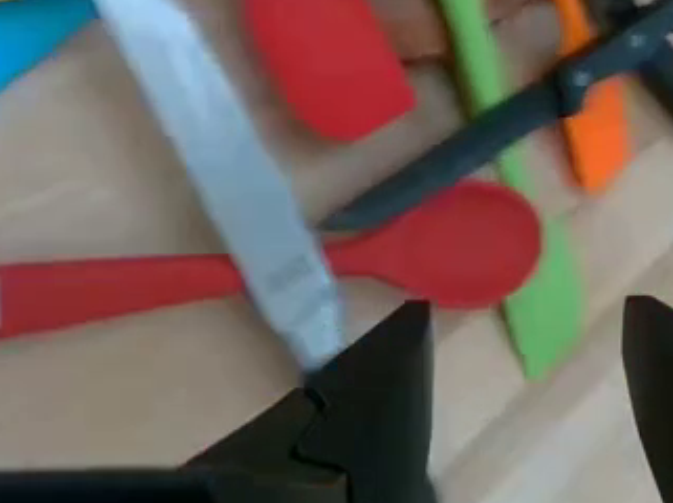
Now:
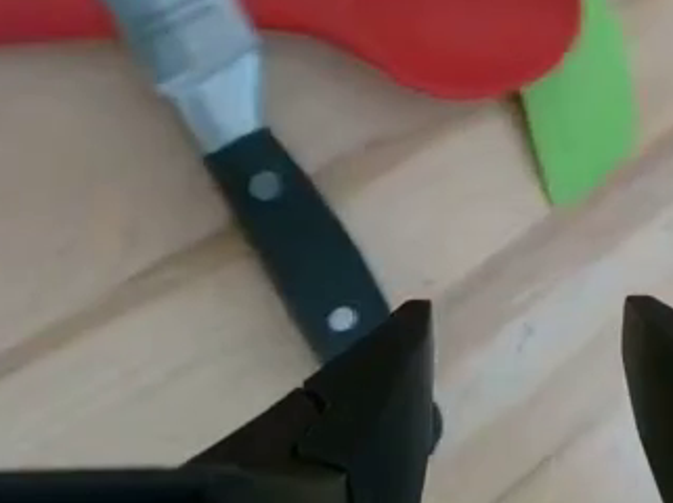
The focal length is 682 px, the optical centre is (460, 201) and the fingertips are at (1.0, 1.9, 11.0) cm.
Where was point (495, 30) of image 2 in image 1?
[487, 258]
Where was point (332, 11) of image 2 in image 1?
[384, 259]
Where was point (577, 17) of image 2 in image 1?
[540, 242]
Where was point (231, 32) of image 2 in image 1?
[321, 282]
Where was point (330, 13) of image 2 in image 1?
[383, 260]
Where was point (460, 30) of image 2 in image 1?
[464, 261]
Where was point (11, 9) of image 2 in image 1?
[178, 284]
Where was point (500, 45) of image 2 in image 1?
[490, 268]
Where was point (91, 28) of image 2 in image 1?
[227, 289]
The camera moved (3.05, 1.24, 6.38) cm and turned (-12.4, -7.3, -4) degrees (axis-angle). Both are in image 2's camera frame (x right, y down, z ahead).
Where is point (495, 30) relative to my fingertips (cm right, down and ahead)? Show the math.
Same point in image 1: (487, 258)
Lens distortion: small
With the camera's turn undone = (487, 258) rotated by (12.4, 7.3, 4) degrees = (577, 114)
Disparity in y = 114 - 30 = 84 px
Pixels from centre = 114 - 201 = -87 px
Depth = (focal length * move down - pixels from centre * move ahead) / disparity = (682 * 1.24 - (-87) * 6.38) / 84 = (845.68 - (-555.06)) / 84 = 1400.74 / 84 = 16.7 cm
Right of the camera = (x - centre x) * depth / focal length = (495 - 460) * 16.7 / 682 = 0.9 cm
Down from the camera = (y - centre y) * depth / focal length = (30 - 201) * 16.7 / 682 = -4.2 cm
Offset = (right, down, depth) - fingertips = (0.9, -4.2, 16.7) - (1.0, 1.9, 11.0) = (-0.1, -6.1, 5.7) cm
If I closed now, would that point be between the fingertips? no
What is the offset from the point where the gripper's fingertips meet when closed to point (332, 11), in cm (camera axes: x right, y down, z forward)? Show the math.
Same point in image 1: (384, 259)
Lens distortion: small
With the camera's turn undone = (384, 259) rotated by (12.4, 7.3, 4) degrees = (473, 108)
Disparity in x = 473 - 332 = 141 px
Pixels from centre = 473 - 460 = 13 px
Depth = (focal length * move right - pixels from centre * move ahead) / disparity = (682 * 3.05 - 13 * 6.38) / 141 = (2080.1 - 82.94) / 141 = 1997.16 / 141 = 14.2 cm
Right of the camera = (x - centre x) * depth / focal length = (332 - 460) * 14.2 / 682 = -2.7 cm
Down from the camera = (y - centre y) * depth / focal length = (11 - 201) * 14.2 / 682 = -4.0 cm
Offset = (right, down, depth) - fingertips = (-2.7, -4.0, 14.2) - (1.0, 1.9, 11.0) = (-3.7, -5.9, 3.2) cm
If I closed now, would that point be between the fingertips? no
